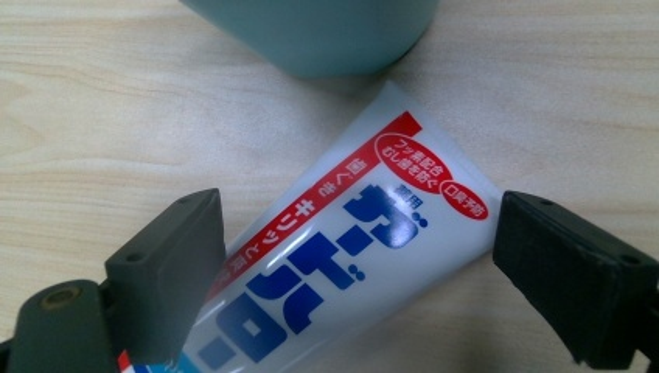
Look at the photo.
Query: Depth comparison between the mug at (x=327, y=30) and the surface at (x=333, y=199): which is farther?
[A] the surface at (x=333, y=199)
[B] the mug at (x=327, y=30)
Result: [A]
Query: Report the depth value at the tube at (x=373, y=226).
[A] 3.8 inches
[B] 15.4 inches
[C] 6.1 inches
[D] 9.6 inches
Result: [A]
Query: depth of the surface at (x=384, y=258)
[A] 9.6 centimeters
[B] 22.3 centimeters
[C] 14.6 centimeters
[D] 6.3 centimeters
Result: [A]
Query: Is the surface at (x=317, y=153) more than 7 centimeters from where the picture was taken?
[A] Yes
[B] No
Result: [A]
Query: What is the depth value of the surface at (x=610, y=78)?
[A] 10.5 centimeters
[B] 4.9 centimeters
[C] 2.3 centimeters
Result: [A]
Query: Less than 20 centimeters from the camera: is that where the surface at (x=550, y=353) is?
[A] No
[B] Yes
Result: [B]
